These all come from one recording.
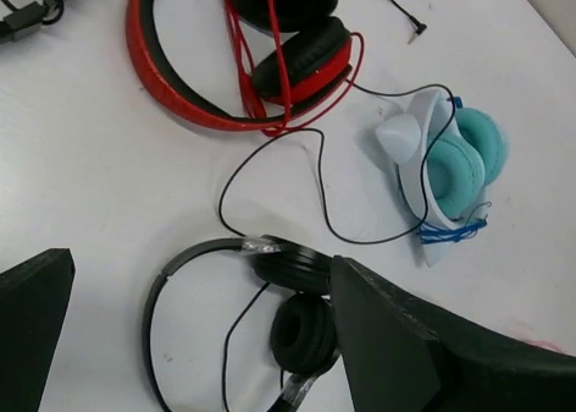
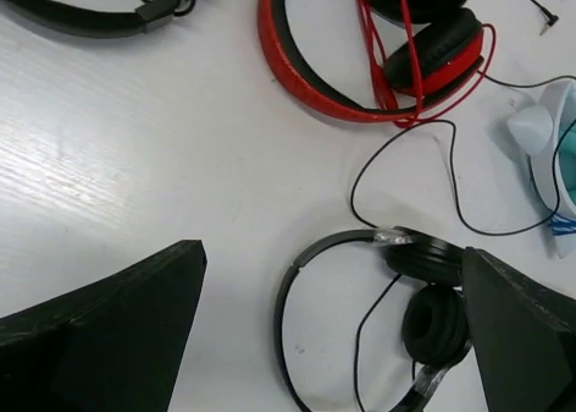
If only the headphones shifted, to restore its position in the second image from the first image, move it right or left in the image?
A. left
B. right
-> B
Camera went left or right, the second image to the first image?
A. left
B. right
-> B
